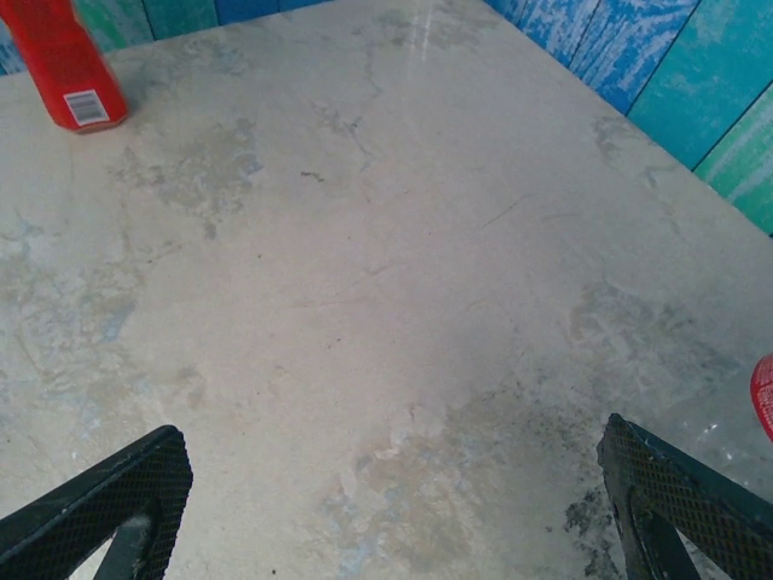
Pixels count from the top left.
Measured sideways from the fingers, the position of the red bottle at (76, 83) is 26.3cm to the left.
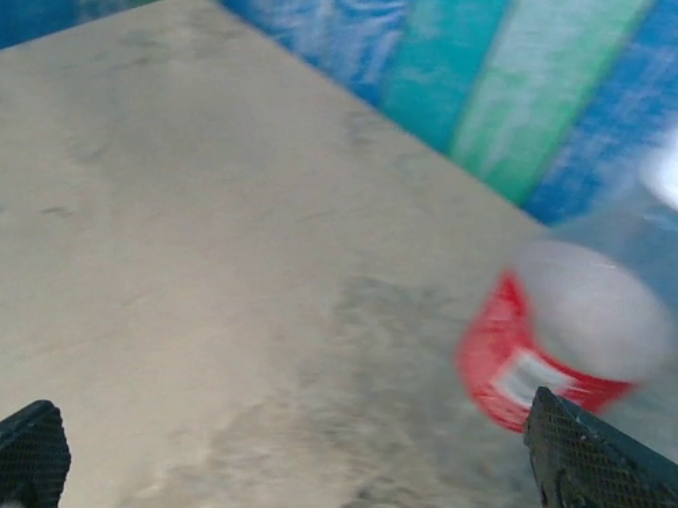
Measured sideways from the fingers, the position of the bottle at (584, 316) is 11.7cm to the right.
